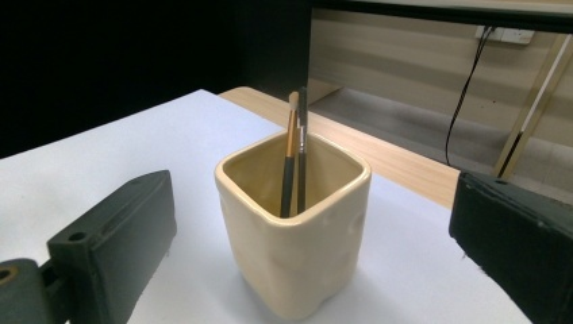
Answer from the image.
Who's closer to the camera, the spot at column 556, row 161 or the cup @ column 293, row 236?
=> cup @ column 293, row 236
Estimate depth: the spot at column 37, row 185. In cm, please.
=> 36.4
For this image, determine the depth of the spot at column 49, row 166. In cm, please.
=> 39.8
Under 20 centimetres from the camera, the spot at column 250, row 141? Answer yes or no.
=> no
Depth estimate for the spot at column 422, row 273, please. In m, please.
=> 0.245
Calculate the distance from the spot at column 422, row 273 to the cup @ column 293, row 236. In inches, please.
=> 5.9
